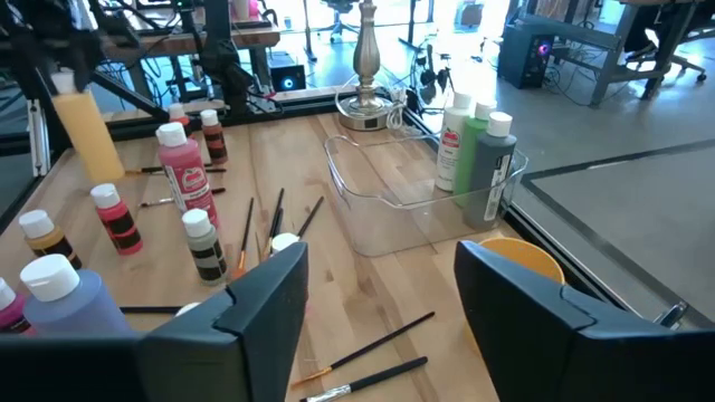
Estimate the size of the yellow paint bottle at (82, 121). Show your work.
Real size ≈ 17.3 cm
Edge pixels: (59, 72), (112, 181)
Size in the image = √((112 − 59)² + (181 − 72)²) = 121 px
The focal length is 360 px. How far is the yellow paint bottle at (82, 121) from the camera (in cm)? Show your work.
Depth = focal length × real size ÷ size in the image = 360 × 17.3 ÷ 121 = 51.5 cm
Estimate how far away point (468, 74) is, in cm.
380.0
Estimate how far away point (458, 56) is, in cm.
419.1
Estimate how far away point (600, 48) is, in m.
2.942
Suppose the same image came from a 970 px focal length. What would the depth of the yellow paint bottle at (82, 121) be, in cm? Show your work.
Depth = focal length × real size ÷ size in the image = 970 × 17.3 ÷ 121 = 138.7 cm
